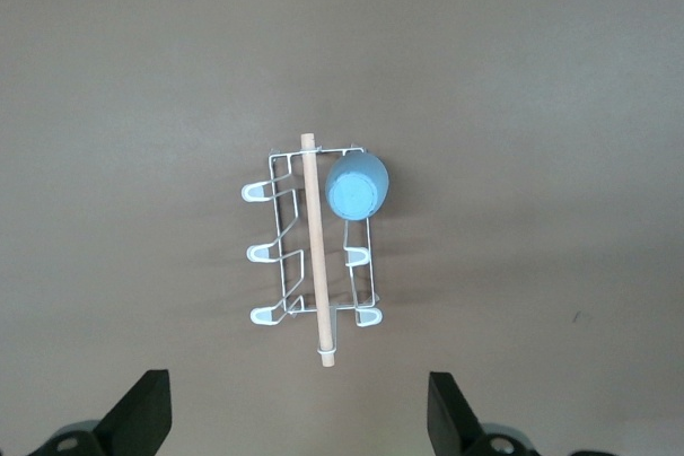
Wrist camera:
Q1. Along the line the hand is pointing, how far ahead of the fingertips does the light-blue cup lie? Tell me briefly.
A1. 11.9 inches more.

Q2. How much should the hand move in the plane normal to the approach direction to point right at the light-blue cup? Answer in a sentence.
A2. The offset is 1.7 inches right and 3.4 inches up.

